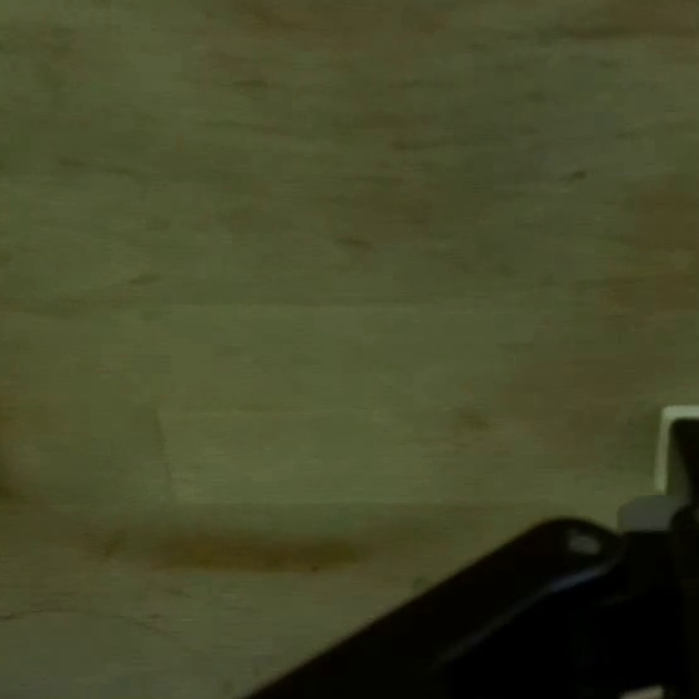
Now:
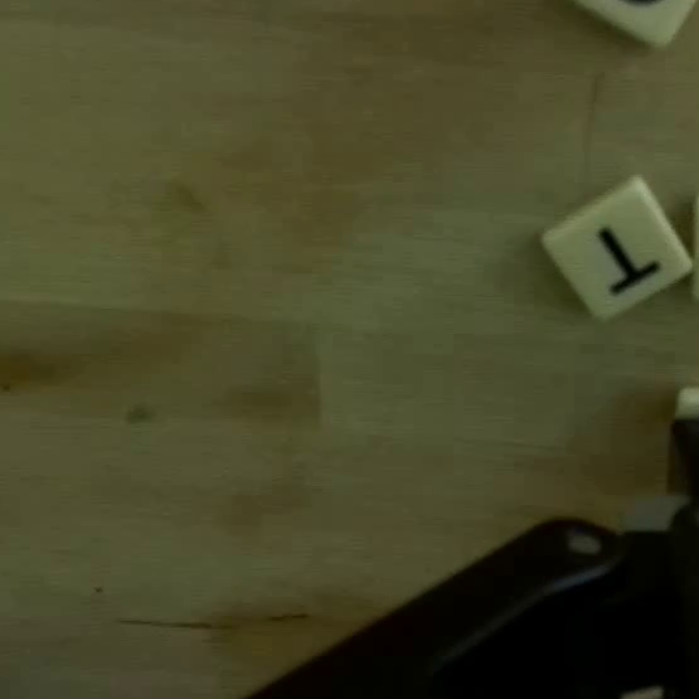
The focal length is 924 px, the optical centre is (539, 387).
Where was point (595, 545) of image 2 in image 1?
on the gripper
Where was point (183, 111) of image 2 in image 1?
[475, 358]
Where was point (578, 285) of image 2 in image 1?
out of view
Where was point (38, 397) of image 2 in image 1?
[339, 574]
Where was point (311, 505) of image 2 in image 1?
hidden
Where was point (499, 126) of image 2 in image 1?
out of view
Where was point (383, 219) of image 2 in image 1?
[630, 424]
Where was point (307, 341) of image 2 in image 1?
hidden
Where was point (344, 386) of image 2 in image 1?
hidden
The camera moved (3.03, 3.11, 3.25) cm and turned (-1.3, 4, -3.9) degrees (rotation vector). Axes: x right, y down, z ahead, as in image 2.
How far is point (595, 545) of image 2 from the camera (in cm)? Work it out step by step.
Match in image 1: it moves with the camera, so can't triangulate
Estimated depth ~ 11.9 cm
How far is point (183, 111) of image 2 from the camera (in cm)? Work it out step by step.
Match in image 1: (475, 358)
Lens distortion: small
With the camera's turn undone = (475, 358) rotated by (1.3, -4, 3.9) degrees = (413, 330)
Shift in x = 413 - 183 = 230 px
Pixels from centre = 413 - 539 = -126 px
Depth = (focal length * move right - pixels from centre * move ahead) / shift = (924 * 3.03 - (-126) * 3.25) / 230 = (2799.72 - (-409.5)) / 230 = 3209.22 / 230 = 14.0 cm
